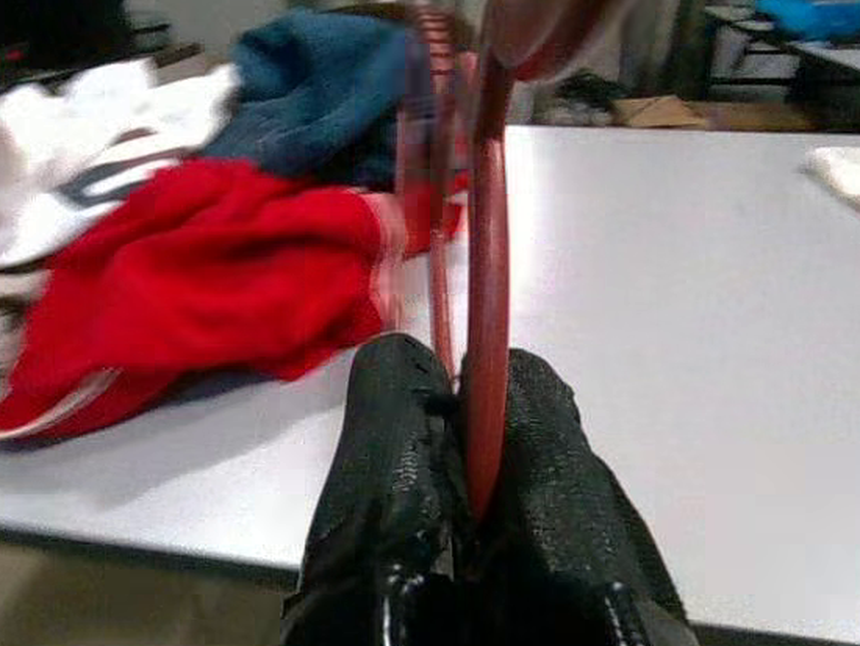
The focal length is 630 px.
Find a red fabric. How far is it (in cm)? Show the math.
Position in the image: (225, 265)
Endpoints: (28, 324), (380, 234)
Apparent size = sqrt((380 - 28)^2 + (324 - 234)^2) = 363 px
Real size ≈ 18.6 cm
Depth = focal length * real size / apparent size = 630 * 18.6 / 363 = 32.3 cm
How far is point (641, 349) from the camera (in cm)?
34.8
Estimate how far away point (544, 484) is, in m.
0.06
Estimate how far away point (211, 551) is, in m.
0.23
